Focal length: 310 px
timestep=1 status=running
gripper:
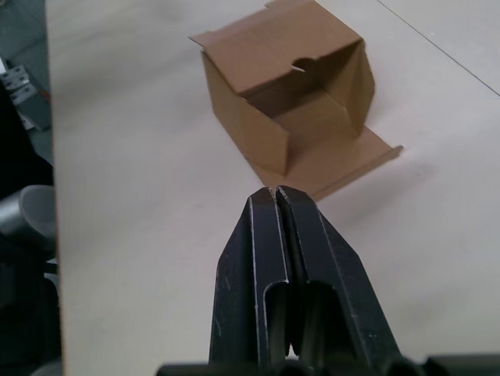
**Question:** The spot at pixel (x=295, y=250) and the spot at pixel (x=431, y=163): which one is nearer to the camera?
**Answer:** The spot at pixel (x=295, y=250)

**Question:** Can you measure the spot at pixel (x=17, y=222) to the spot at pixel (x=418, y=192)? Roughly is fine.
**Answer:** Roughly 45 cm

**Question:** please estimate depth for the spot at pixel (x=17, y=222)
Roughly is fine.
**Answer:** Roughly 38 cm

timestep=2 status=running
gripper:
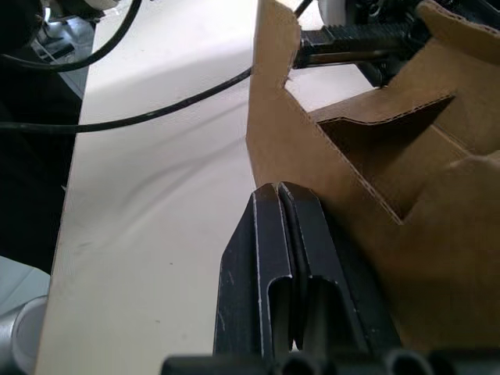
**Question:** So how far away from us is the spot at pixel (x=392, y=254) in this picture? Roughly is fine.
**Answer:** Roughly 7 cm

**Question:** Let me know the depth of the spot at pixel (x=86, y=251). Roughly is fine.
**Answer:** Roughly 22 cm

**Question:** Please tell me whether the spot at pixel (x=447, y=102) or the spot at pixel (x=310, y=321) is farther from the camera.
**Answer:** The spot at pixel (x=447, y=102)

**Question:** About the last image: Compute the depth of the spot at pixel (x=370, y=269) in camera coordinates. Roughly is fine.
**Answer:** Roughly 7 cm

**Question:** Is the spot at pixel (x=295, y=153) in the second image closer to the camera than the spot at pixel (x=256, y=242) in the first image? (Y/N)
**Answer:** N

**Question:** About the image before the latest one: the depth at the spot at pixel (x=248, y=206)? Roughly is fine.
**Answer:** Roughly 8 cm

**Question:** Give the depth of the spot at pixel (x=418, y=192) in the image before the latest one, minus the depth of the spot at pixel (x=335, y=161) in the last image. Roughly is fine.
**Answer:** 15 cm

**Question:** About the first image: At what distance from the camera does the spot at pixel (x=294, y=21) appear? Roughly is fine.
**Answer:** Roughly 23 cm

